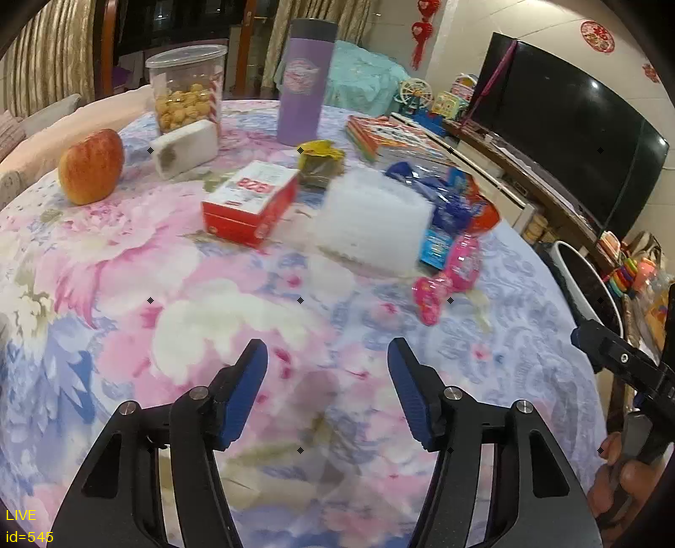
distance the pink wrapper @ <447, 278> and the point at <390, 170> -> Close to 12.8 cm.
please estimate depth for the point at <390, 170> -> Around 24.6 cm.
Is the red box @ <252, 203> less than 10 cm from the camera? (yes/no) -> no
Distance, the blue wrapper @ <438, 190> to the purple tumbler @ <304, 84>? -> Around 22.2 cm.
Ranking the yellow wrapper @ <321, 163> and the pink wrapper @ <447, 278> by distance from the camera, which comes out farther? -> My answer is the yellow wrapper.
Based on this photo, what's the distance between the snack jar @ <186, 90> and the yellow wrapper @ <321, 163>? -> Around 19.4 cm, point to point.
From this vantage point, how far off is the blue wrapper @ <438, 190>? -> Approximately 22.6 cm.
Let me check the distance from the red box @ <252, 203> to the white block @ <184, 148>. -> ~15.0 cm
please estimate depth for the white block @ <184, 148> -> Looks like 23.5 cm.
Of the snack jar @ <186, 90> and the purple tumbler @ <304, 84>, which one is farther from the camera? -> The purple tumbler, I'd say.
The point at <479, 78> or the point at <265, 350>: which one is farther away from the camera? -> The more distant is the point at <479, 78>.
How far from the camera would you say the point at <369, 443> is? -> 11.9 cm from the camera.
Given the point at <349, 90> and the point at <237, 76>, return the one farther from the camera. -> The farther one is the point at <237, 76>.
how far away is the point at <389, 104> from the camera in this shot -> Close to 155.5 cm.
